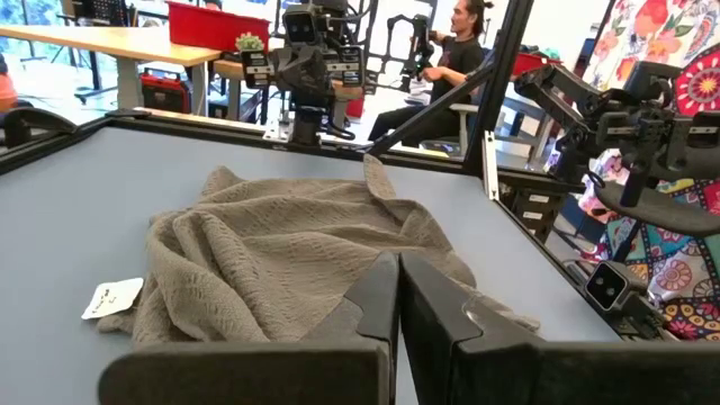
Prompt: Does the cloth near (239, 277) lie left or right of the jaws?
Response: left

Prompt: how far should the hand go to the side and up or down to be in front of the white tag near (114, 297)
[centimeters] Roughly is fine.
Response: 22 left; 12 down

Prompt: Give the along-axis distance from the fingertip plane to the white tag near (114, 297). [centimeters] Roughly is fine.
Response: 16

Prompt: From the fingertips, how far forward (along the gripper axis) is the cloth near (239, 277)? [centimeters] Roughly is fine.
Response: 18

